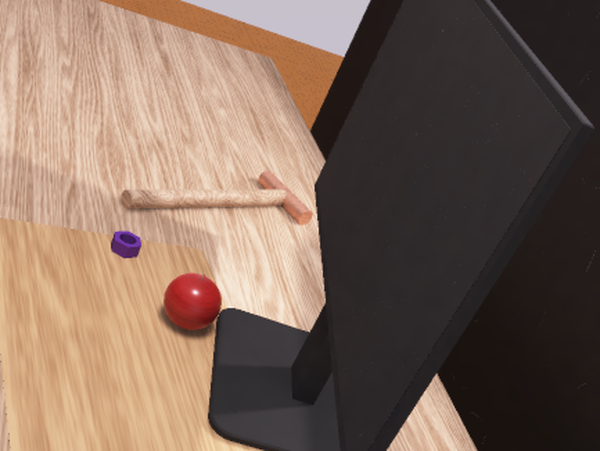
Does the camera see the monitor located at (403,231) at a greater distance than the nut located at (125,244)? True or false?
false

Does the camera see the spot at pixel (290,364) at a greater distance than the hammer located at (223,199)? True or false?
false

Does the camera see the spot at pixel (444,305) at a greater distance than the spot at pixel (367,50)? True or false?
false

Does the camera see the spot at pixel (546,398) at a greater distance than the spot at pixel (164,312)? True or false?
true

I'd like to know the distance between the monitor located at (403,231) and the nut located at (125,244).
About 0.417 m, straight-line.

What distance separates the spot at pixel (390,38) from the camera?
Somewhere near 1.006 m.

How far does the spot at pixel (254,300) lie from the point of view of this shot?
The depth is 1.067 m.

